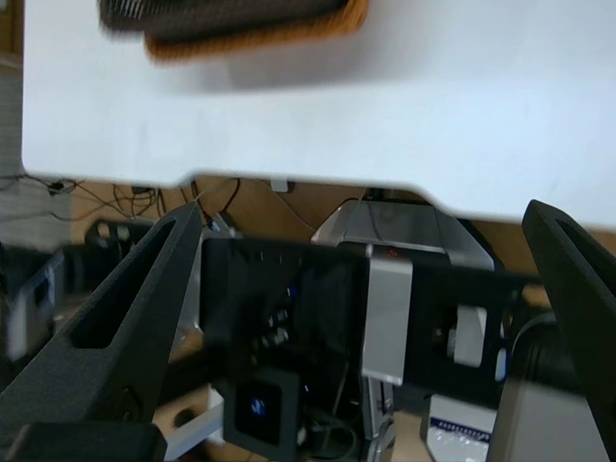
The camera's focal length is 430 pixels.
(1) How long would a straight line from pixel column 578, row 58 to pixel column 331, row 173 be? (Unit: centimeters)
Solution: Roughly 26.7 centimeters.
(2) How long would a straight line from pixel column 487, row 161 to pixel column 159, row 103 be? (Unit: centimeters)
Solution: Roughly 47.0 centimeters.
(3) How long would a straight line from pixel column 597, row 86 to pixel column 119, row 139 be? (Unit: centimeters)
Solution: Roughly 63.6 centimeters.
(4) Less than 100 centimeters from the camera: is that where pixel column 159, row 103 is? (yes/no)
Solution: Yes
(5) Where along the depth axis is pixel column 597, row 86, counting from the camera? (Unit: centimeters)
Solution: 37.6 centimeters or so.
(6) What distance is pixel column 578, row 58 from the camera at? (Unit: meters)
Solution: Maybe 0.381 meters.
